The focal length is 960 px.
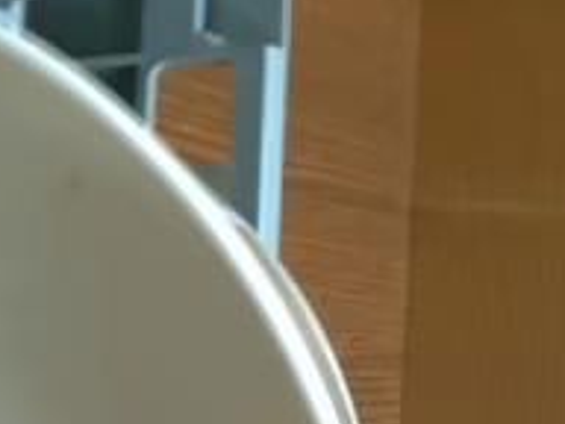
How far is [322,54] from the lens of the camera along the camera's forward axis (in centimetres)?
46.3

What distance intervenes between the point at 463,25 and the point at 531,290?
157 mm

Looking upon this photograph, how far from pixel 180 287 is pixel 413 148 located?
0.447 meters

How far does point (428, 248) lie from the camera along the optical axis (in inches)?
21.31

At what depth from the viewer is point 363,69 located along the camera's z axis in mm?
497

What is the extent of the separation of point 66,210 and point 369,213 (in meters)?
0.396

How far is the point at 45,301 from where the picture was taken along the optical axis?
12.3 cm

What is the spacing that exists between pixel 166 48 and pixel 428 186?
1.022 ft

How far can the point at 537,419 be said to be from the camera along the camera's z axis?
499mm

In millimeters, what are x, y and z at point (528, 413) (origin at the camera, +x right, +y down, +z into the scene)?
(132, 108, 501)

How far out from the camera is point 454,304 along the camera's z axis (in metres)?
0.529

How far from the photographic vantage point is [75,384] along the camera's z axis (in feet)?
0.412

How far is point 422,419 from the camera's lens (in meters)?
0.530

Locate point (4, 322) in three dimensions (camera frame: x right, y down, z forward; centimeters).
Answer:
(-3.5, 1.4, 12.6)

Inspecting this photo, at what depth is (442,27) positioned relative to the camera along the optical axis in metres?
0.550

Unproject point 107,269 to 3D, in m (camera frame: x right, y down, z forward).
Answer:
(-0.021, 0.007, 0.117)

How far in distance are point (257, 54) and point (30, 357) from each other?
13.3 cm
